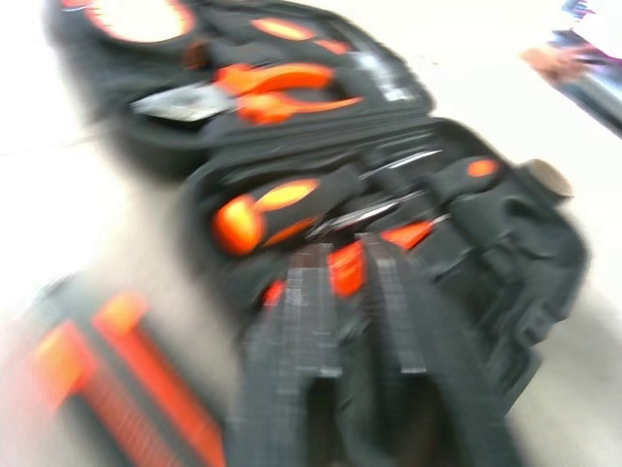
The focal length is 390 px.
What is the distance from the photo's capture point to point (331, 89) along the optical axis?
0.26m

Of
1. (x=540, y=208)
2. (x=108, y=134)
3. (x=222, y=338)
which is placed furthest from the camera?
(x=540, y=208)

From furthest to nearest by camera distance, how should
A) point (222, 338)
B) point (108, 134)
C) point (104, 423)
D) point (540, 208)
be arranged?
point (540, 208) > point (108, 134) > point (222, 338) > point (104, 423)

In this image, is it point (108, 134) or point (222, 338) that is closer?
point (222, 338)

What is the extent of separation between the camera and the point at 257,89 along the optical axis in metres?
0.22

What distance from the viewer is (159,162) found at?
0.566 feet

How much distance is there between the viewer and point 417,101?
0.959ft

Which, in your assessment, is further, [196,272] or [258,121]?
[258,121]

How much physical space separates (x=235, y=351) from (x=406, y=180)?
0.14m

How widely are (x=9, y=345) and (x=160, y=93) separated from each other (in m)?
0.13

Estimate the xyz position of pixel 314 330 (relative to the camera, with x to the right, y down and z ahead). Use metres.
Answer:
(0.000, 0.016, 0.063)

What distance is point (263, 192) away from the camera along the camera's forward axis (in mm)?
170

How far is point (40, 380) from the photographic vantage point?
108 mm

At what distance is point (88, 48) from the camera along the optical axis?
188mm

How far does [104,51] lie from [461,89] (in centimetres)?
36.7

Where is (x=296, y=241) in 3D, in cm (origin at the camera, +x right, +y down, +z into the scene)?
(-0.7, 0.3, 17.0)

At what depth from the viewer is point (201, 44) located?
217 mm

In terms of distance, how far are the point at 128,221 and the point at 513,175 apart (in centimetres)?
25.3

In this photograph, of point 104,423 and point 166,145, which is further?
point 166,145

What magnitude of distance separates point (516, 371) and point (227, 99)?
0.19 meters

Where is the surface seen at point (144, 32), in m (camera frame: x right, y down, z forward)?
(-0.087, -0.105, 0.196)

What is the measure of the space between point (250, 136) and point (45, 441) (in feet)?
0.46

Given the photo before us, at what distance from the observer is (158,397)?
0.384 ft
